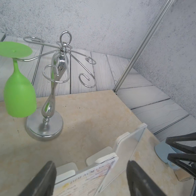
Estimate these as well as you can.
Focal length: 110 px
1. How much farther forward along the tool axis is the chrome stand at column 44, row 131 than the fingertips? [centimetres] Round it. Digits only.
27
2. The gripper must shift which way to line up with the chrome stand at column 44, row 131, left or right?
left
